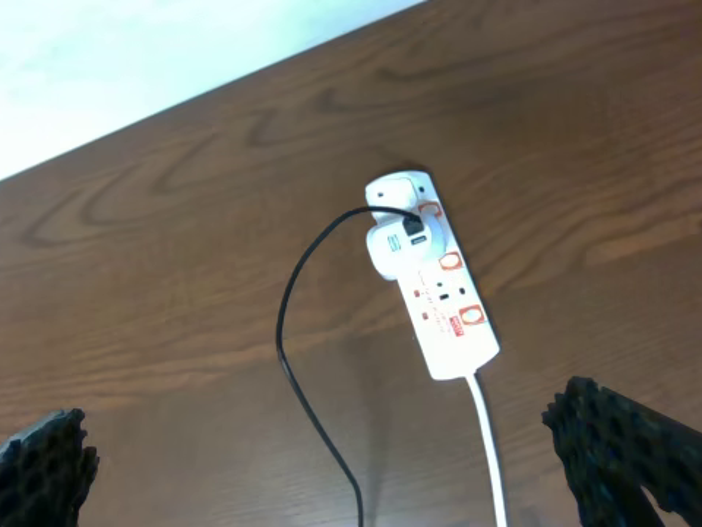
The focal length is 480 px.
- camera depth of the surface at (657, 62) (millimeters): 515
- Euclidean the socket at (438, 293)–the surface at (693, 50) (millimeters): 361
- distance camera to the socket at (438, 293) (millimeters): 459
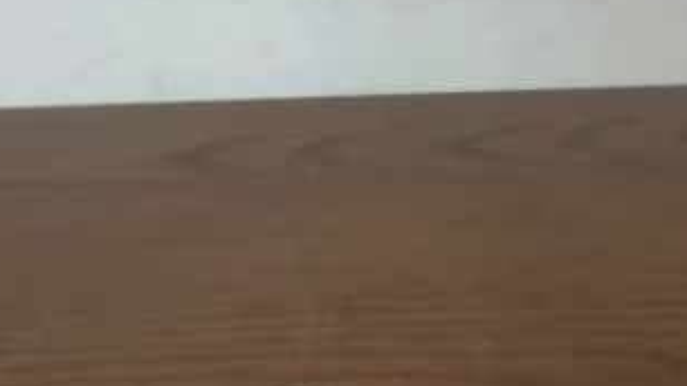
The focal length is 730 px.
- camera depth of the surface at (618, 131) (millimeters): 573
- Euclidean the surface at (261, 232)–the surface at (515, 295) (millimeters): 155
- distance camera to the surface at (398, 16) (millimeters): 598
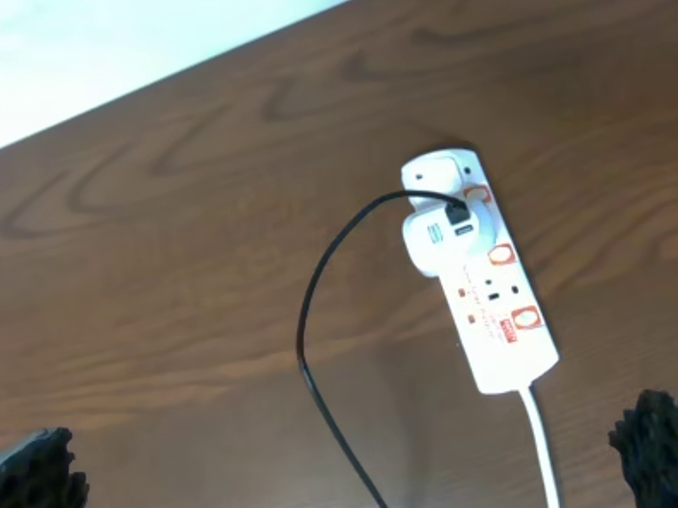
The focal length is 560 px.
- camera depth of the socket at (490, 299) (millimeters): 448
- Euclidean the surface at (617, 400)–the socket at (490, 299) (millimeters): 121
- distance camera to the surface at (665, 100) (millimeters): 487
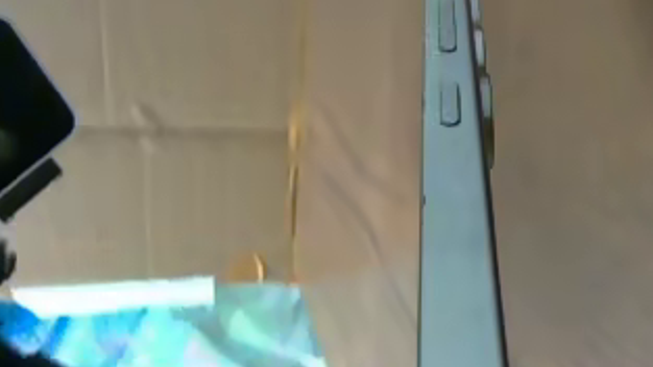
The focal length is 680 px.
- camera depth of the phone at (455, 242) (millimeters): 86
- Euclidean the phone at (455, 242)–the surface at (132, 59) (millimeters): 770
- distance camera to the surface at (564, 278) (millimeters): 254
